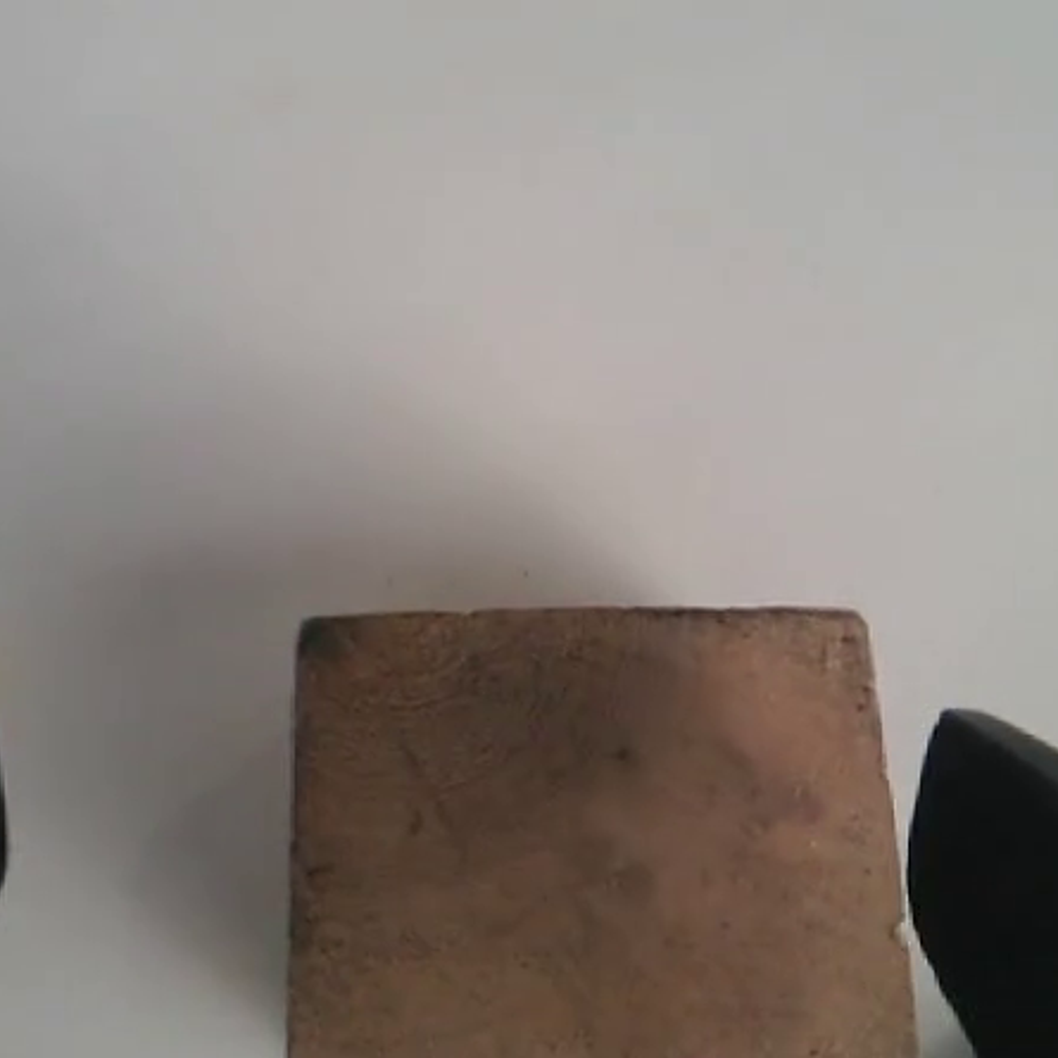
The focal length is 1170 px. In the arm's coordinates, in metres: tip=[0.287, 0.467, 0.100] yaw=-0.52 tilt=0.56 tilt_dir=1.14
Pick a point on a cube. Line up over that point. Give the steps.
Cube: at (600, 883)
Going straight down, the gripper lands at: (463, 834)
Error right in the image ~ 0.017 m
Error up in the image ~ -0.006 m
Image right, in the arm's axes = (cos(yaw), sin(yaw)) = (cos(-0.52), sin(-0.52)) = (0.868, -0.497)
Image up, in the arm's axes = (-sin(yaw), cos(yaw)) = (0.497, 0.868)
Move = error right * image right + error up * image up = 0.017 * (0.868, -0.497) + (-0.006) * (0.497, 0.868) = (0.012, -0.014) m
Target = tip + move = (0.287, 0.467) + (0.012, -0.014) = (0.299, 0.453) m
Length of the move = sqrt(0.012**2 + (-0.014)**2) = 0.018 m
Lined up before the move (within 0.02 m)? 0.018 < 0.02, so yes
